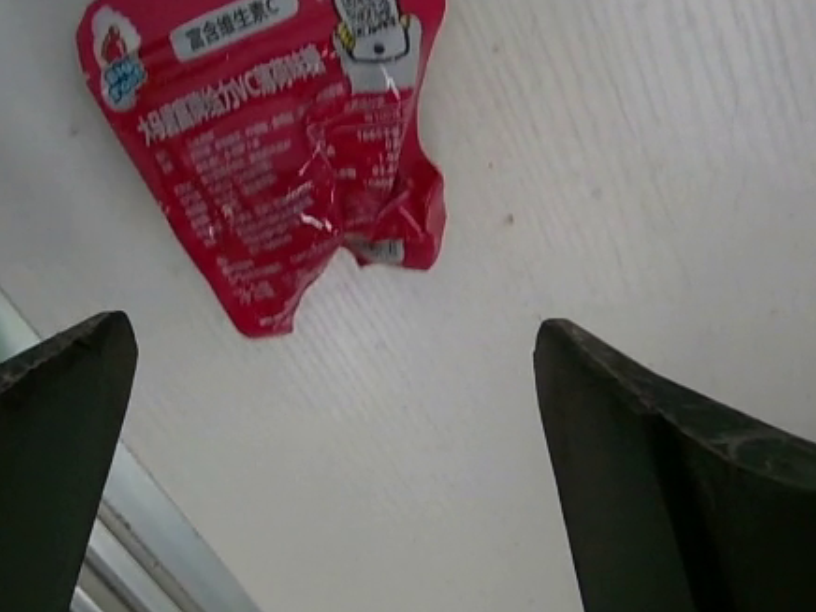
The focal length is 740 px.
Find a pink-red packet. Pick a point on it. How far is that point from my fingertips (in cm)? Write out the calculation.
Where the fingertips would meet: pixel (329, 333), depth: about 14.9 cm
Pink-red packet: pixel (255, 66), depth: about 17.1 cm
Forward = object depth - fingertip depth = 17.1 - 14.9 = 2.2 cm
Right of the fingertips: about -1.8 cm
Down from the fingertips: about -6.0 cm
Total distance = sqrt(forward^2 + right^2 + down^2) = sqrt(2.2^2 + (-1.8)^2 + (-6.0)^2) = 6.6 cm
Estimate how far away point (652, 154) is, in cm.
20.1
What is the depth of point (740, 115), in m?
0.197
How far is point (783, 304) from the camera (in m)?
0.221
